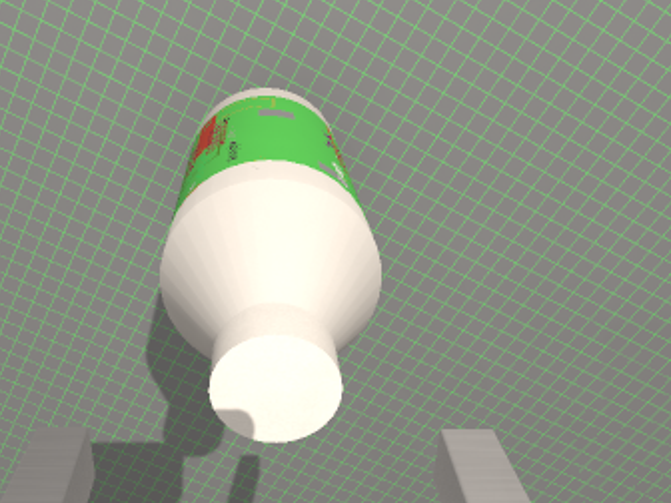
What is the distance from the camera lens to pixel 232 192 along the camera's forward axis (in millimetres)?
177

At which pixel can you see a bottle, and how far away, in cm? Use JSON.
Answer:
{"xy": [270, 264], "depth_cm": 16.5}

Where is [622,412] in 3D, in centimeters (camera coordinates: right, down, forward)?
(15.0, 8.5, 38.2)

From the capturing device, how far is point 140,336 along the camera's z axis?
0.328 meters

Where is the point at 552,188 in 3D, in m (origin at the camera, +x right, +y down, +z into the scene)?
(0.097, -0.029, 0.318)

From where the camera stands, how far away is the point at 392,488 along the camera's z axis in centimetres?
39.1

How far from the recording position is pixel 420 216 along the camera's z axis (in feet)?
1.038

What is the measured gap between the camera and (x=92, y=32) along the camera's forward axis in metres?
0.261

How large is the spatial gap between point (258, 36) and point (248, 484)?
9.78 inches

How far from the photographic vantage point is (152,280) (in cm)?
31.5

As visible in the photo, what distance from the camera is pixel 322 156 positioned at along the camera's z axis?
8.45 inches

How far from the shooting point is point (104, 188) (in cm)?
29.2
